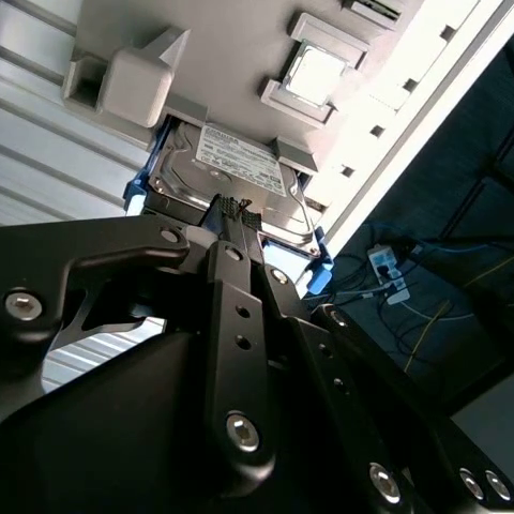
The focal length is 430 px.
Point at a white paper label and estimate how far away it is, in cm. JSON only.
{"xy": [221, 150], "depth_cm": 28.2}
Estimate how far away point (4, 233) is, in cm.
8.4
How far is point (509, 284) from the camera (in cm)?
131.4
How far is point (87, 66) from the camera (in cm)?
30.8
